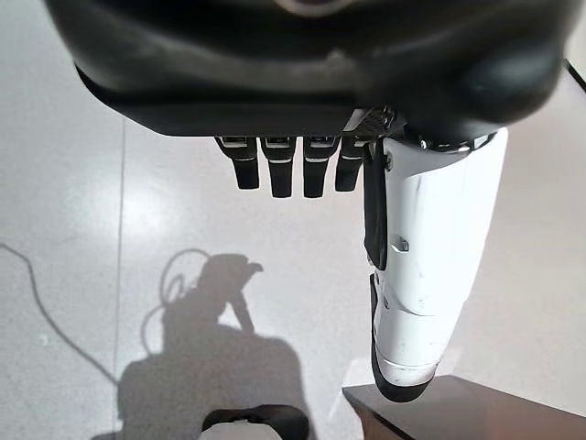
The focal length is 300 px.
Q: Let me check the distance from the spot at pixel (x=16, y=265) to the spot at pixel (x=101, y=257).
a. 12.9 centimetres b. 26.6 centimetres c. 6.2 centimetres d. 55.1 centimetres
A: a. 12.9 centimetres
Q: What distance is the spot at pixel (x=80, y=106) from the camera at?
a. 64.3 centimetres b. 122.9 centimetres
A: a. 64.3 centimetres
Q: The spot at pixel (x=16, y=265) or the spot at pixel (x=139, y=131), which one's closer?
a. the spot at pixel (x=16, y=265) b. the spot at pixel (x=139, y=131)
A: a. the spot at pixel (x=16, y=265)
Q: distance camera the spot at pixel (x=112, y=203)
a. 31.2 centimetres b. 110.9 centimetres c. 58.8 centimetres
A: c. 58.8 centimetres
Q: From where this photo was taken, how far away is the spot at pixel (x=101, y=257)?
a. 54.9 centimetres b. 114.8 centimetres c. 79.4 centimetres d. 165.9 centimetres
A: a. 54.9 centimetres
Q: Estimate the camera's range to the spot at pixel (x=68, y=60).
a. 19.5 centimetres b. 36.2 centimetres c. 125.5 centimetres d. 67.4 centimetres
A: d. 67.4 centimetres
